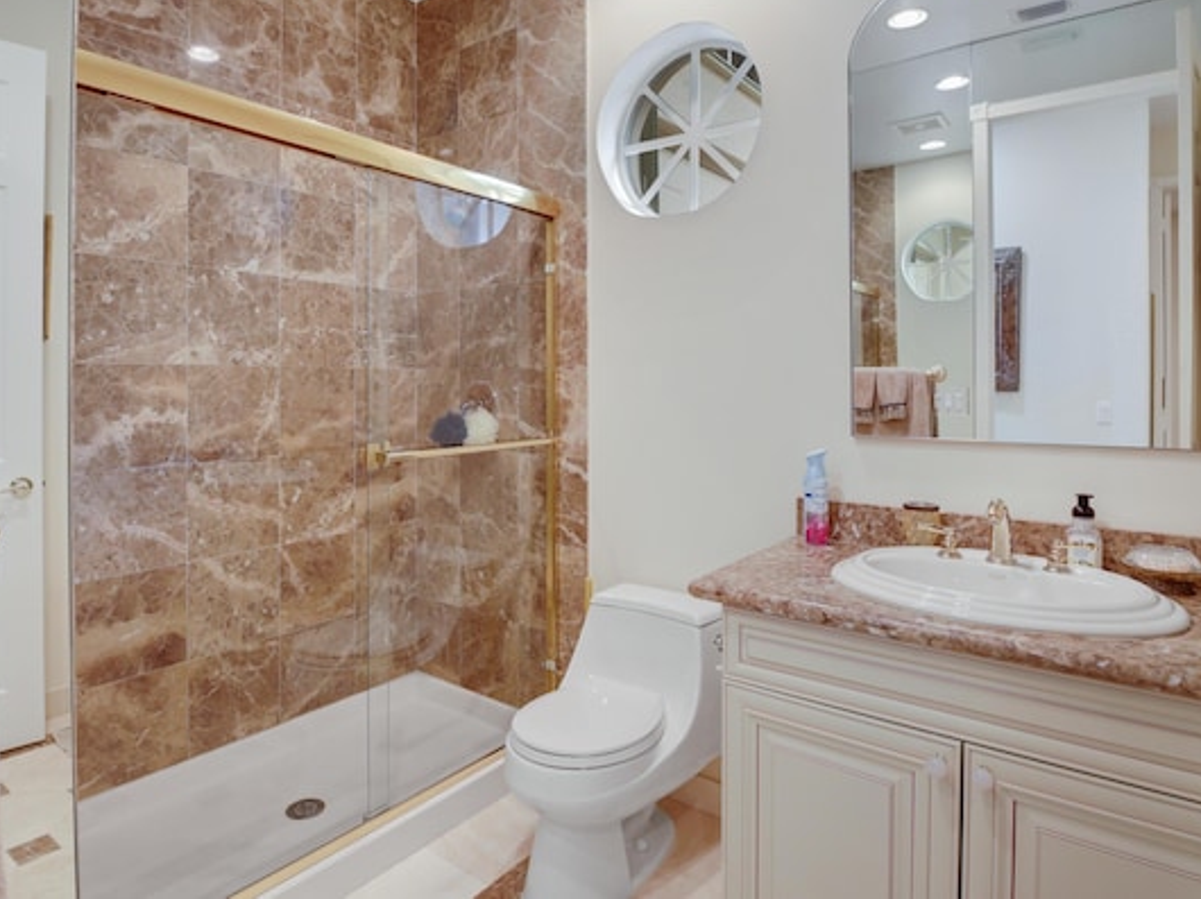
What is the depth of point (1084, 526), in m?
1.496
